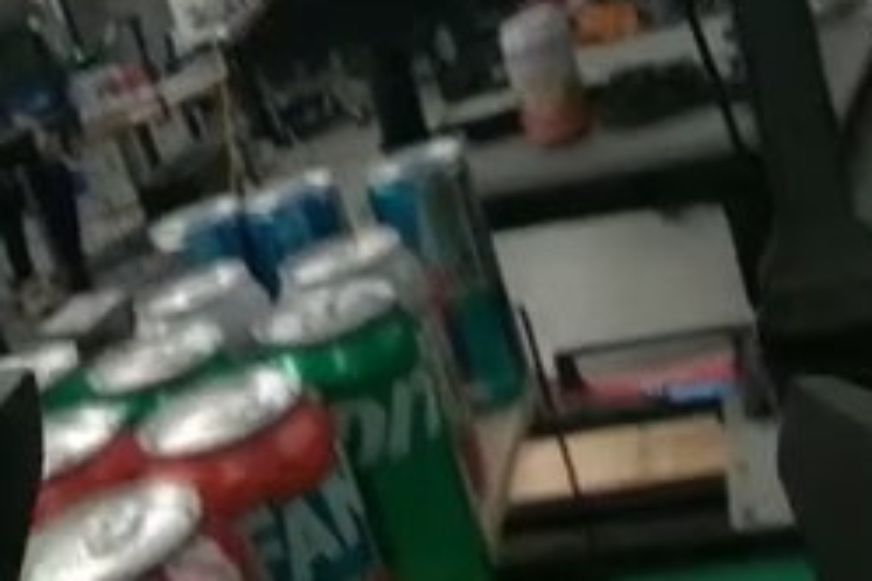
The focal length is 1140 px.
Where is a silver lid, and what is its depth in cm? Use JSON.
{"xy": [225, 411], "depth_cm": 35.1}
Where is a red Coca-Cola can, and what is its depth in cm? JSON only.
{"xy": [96, 460], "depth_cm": 35.5}
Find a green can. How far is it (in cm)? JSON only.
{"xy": [337, 334], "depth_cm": 39.4}
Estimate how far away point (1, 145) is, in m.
3.962
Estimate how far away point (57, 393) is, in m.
0.445
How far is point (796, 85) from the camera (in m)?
0.587
